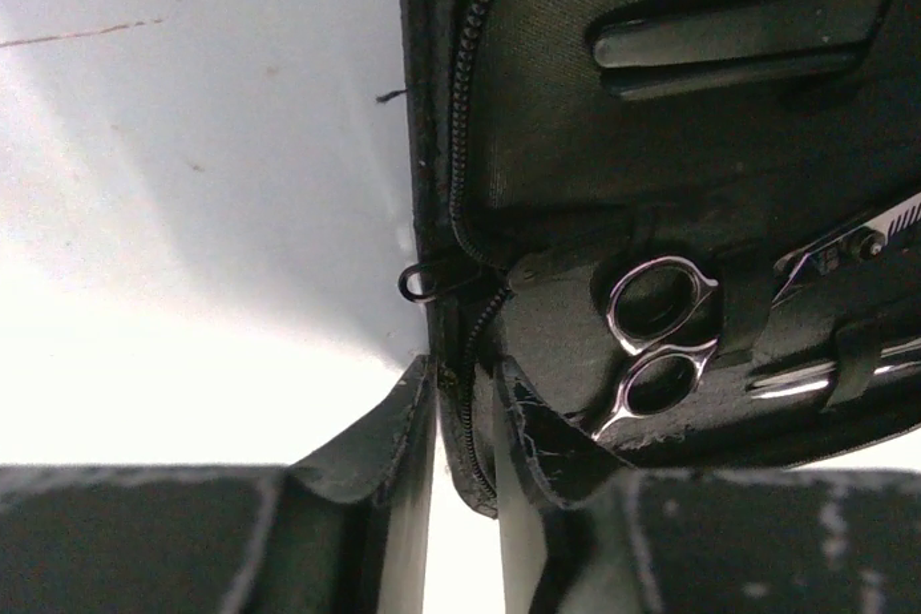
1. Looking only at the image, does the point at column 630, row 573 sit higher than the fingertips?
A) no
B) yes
A
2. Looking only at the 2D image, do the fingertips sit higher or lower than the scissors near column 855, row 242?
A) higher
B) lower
B
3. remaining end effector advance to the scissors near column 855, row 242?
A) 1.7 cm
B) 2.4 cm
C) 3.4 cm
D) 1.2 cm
C
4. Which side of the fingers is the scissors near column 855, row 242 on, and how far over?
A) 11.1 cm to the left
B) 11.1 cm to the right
B
